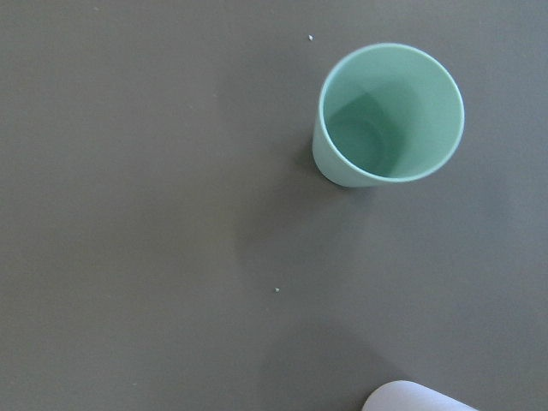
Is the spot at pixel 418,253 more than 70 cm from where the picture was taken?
nope
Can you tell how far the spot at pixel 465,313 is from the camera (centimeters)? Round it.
approximately 26 cm
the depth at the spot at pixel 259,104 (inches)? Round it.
approximately 10 in
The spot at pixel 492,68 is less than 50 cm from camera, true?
yep
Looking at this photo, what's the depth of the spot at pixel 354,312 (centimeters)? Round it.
approximately 26 cm
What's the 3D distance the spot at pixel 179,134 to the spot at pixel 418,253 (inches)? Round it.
approximately 7 in
